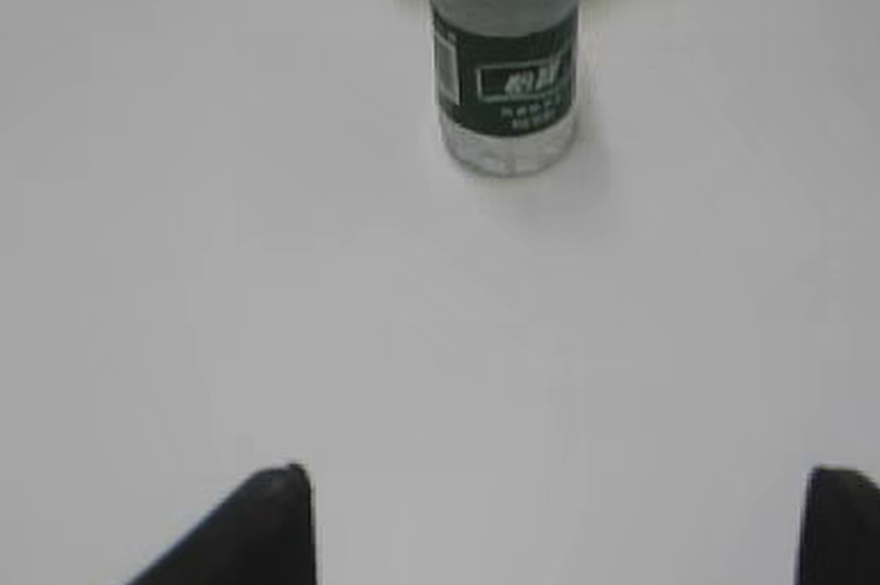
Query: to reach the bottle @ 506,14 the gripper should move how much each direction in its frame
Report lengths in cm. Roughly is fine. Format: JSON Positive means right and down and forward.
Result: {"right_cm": -1, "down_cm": -1, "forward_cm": 31}
